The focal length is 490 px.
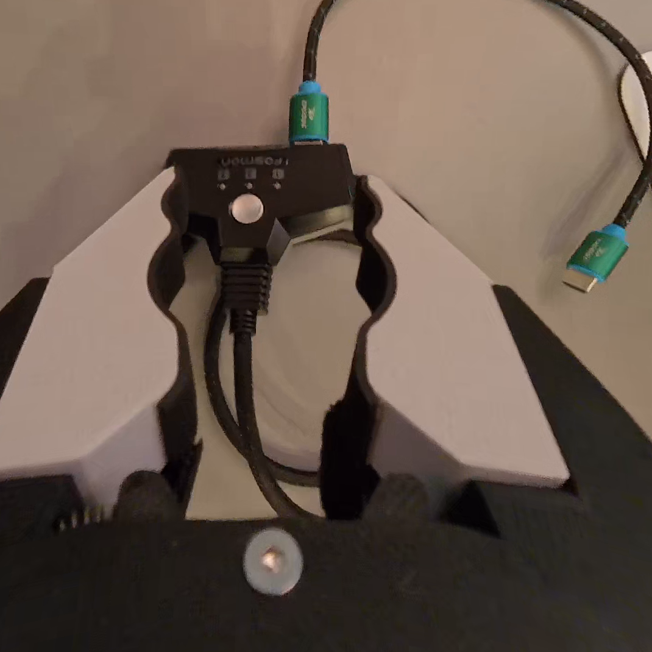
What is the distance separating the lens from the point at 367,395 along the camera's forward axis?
0.076 meters

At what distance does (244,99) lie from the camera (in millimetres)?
249

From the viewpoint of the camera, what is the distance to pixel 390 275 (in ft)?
0.315

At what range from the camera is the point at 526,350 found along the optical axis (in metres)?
0.085

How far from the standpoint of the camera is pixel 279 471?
254mm

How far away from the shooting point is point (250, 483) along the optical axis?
0.259 meters

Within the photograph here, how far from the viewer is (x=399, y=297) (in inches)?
3.59

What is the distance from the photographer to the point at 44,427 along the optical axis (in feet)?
0.218

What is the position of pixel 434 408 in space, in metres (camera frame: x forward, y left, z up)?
(0.076, -0.015, -0.010)

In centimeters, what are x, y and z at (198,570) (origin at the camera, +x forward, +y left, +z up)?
(5.4, 1.3, -2.3)

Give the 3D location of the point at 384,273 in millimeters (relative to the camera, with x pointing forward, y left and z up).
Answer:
(98, -11, 11)

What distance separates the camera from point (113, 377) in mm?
73
